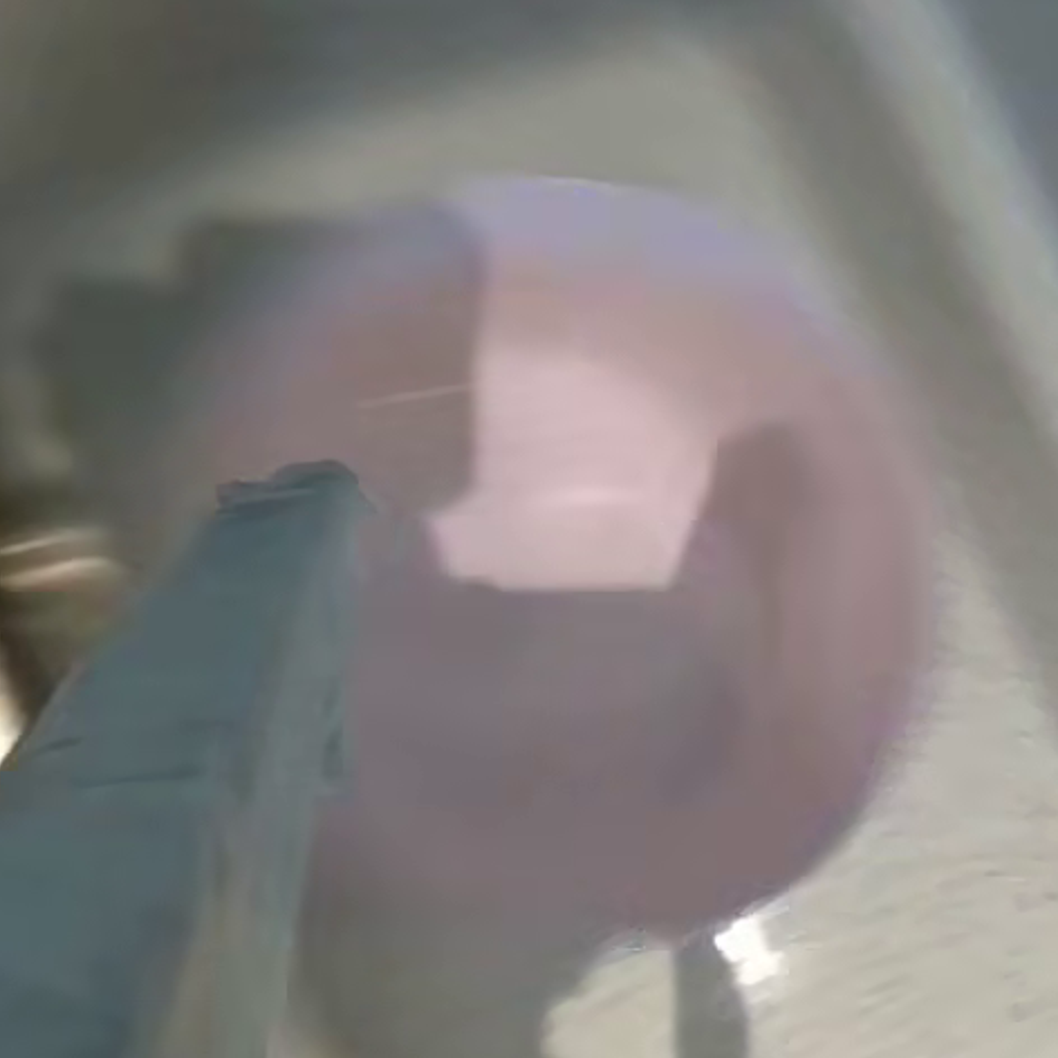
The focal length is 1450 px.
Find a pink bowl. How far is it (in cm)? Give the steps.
Location: (610, 422)
Edge pixels: (493, 182), (680, 928)
Apparent span = √((680 − 493)² + (928 − 182)²) = 769 px
Real span ≈ 14.5 cm
Distance = focal length × real span / apparent span = 1450 × 14.5 / 769 = 27.3 cm
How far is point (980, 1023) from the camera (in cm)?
28.0
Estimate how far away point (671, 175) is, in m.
0.28
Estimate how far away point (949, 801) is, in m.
0.29
